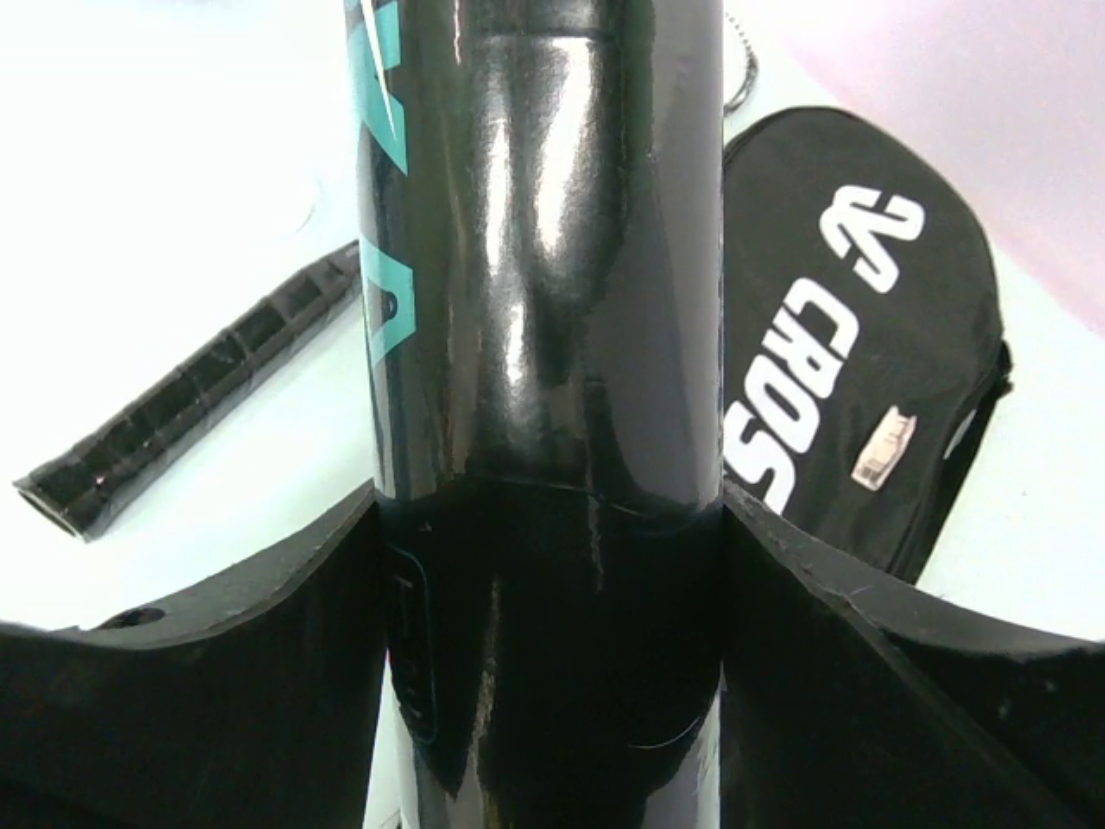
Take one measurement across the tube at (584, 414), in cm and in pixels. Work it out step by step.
Physical span: about 5.9 cm
Opposite edges: (373, 414), (720, 414)
Apparent span = 720 - 373 = 347 px
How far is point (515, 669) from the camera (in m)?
0.106
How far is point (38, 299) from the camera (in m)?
0.288
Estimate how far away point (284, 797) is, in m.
0.082
